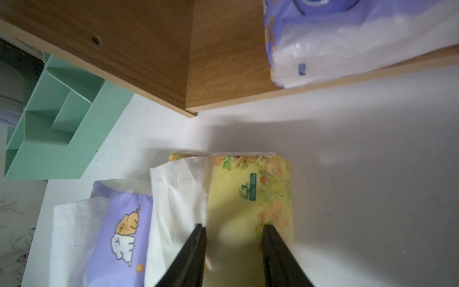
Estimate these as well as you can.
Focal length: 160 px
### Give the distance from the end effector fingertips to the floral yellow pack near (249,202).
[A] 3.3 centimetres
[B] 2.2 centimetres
B

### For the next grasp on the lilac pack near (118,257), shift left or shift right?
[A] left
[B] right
A

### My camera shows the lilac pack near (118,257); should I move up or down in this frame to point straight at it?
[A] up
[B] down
B

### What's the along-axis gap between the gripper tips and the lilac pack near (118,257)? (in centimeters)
1.0 centimetres

